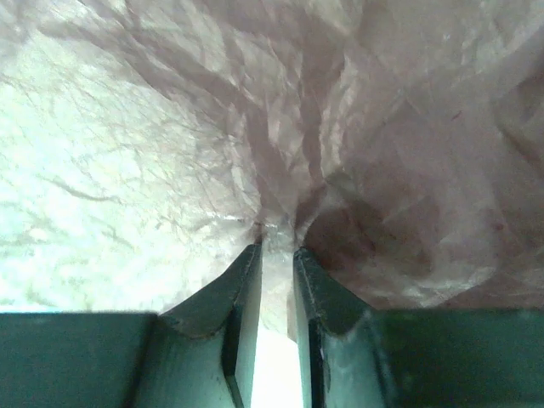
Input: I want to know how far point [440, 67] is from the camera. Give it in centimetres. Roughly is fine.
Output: ~10 centimeters
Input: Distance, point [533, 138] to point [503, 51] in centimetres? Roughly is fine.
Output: ~3 centimeters
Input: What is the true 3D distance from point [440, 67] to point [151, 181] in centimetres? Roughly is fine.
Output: ~10 centimeters
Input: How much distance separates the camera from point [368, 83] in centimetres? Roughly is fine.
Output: ~11 centimeters
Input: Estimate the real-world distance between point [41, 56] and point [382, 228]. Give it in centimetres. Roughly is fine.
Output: ~13 centimeters
